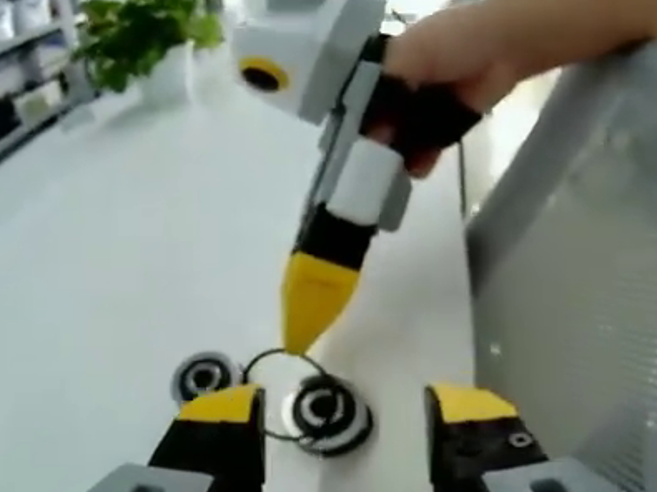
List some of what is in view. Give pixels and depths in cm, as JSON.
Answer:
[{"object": "small black-and-silver metal wheel", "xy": [330, 416], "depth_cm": 15.3}]

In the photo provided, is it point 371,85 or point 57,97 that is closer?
point 371,85

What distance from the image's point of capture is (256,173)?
0.38m

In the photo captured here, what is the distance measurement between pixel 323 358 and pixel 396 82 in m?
0.15

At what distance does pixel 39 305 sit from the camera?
25.1cm

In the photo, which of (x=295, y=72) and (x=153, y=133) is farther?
(x=153, y=133)

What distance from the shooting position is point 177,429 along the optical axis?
0.255 ft

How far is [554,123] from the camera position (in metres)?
0.20

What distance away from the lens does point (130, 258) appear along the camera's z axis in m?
0.29

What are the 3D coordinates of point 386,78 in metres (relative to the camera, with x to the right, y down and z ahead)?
(0.025, -0.072, 0.139)

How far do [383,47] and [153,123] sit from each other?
1.991ft

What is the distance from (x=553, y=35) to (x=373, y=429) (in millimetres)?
229

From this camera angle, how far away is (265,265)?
266mm

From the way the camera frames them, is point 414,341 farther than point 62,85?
No

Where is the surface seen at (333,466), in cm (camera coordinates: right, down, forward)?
(0.2, 10.9, 15.0)

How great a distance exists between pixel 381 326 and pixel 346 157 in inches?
4.61

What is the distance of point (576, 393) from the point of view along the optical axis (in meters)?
0.15

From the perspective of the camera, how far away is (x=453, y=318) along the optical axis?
0.21m
